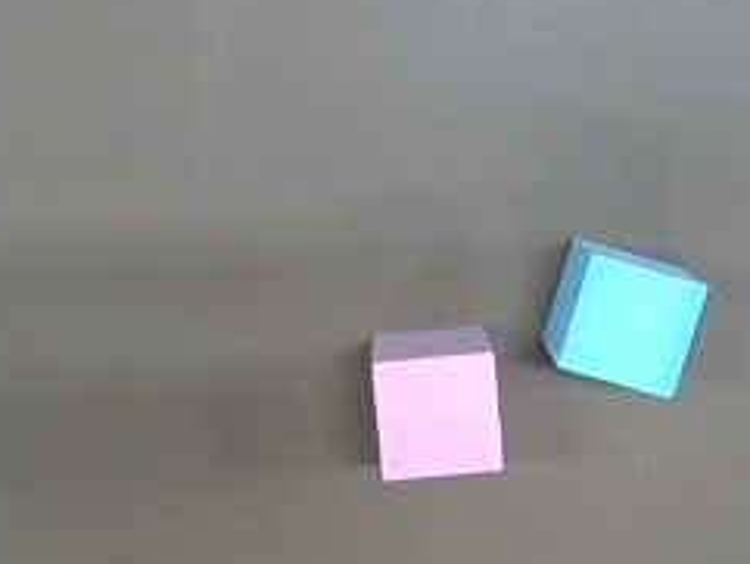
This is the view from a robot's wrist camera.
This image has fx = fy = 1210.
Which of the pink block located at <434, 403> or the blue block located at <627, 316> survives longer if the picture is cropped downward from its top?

the pink block

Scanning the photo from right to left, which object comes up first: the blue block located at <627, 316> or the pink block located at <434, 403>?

the blue block

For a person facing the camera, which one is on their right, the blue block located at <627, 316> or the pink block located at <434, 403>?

the pink block

